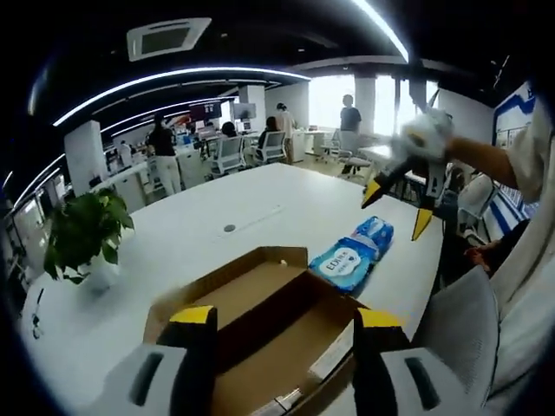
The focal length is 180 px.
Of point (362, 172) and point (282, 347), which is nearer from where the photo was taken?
point (282, 347)

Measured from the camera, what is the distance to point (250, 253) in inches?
16.65

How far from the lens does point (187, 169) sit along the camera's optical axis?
2.572m

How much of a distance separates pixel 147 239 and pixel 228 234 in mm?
344

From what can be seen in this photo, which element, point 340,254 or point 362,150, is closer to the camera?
point 340,254

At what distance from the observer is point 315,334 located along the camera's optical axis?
0.962 ft

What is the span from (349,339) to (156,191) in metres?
3.259

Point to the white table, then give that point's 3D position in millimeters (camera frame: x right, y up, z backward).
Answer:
[217,216], at (-266, 39, -671)

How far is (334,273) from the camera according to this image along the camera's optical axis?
1.223ft

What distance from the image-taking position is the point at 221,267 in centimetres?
37.9

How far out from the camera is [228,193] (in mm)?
849

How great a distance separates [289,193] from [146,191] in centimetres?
301.8

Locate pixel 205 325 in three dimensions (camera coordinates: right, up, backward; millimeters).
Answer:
(-42, -53, -80)

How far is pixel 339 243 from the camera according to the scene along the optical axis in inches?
18.17

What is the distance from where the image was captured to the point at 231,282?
1.268 feet

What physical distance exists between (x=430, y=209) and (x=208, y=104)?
341.6cm

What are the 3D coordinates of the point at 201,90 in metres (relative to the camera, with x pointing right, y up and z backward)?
(-2.734, 4.396, -4.215)

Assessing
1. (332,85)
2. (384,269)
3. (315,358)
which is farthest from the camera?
(332,85)
